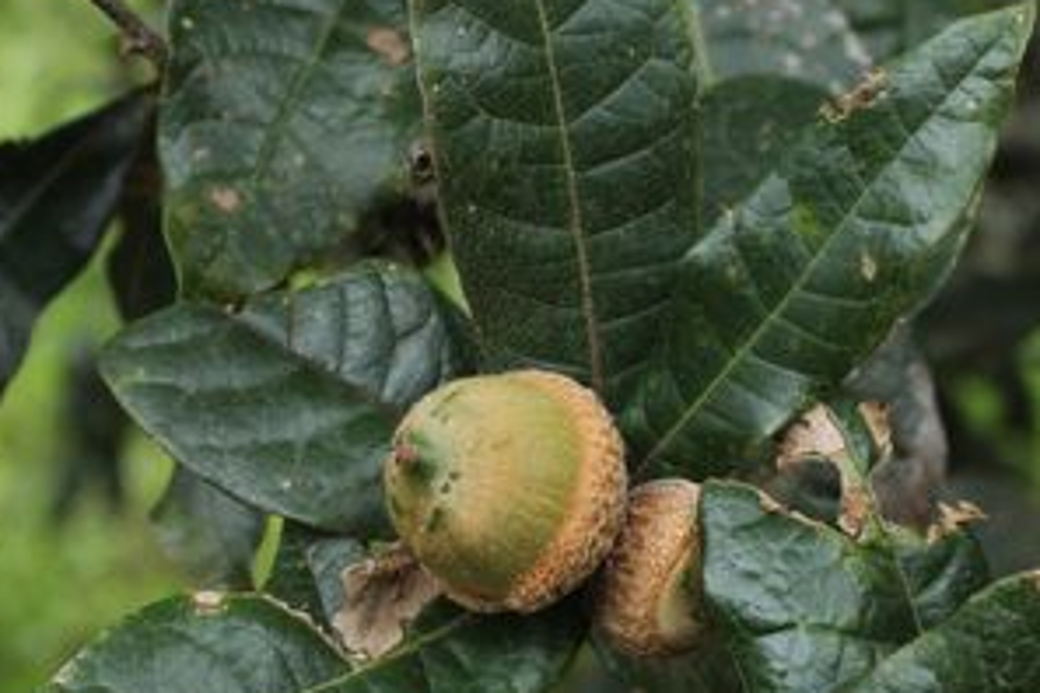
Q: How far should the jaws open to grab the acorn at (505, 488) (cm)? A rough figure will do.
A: 2
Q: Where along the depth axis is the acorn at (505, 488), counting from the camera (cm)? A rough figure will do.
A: 28
